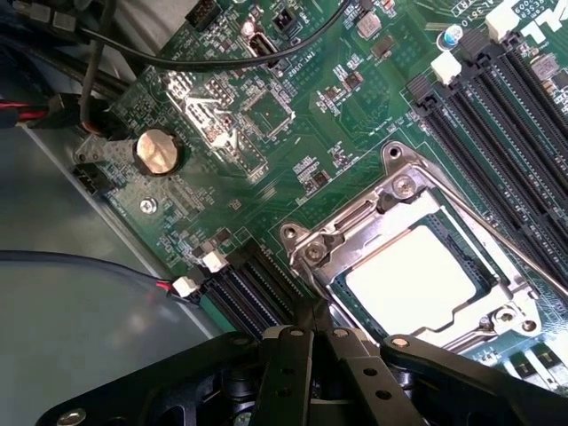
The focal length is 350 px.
How far does the camera sit from the square silver cpu near 409,274 (centimeters)? Just the number.
14.6

From where this photo was taken, how far away is pixel 494,20 (centimeters)? Just the number.
10.9

I want to know how far pixel 540,213 is from the camera. Use centimeters. Just the number.
13.5

how far is it pixel 251,108 to the square silver cpu near 409,274
Use centimeters. Just the number.
9.7

How far into the scene is pixel 287,221, counting from the camera (centimeters)? Just the number.
15.9

Is the camera more than 8.6 centimetres away from pixel 251,108?
Yes

